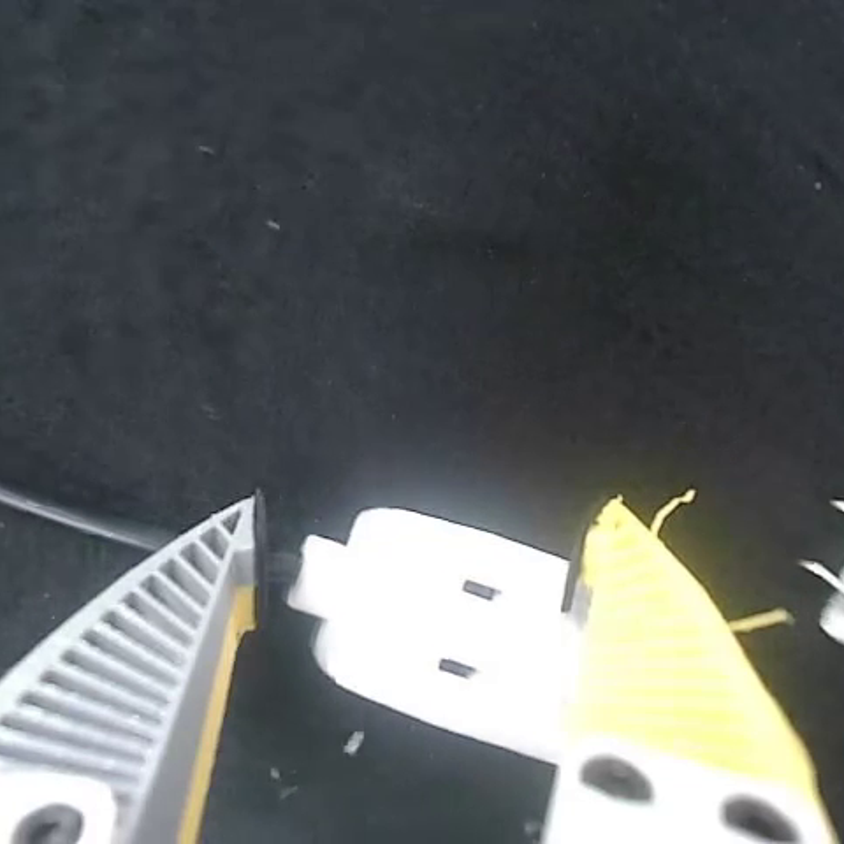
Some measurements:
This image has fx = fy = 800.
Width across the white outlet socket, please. 3.1 centimetres
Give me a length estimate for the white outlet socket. 4.3 centimetres
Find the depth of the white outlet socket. 12.8 centimetres
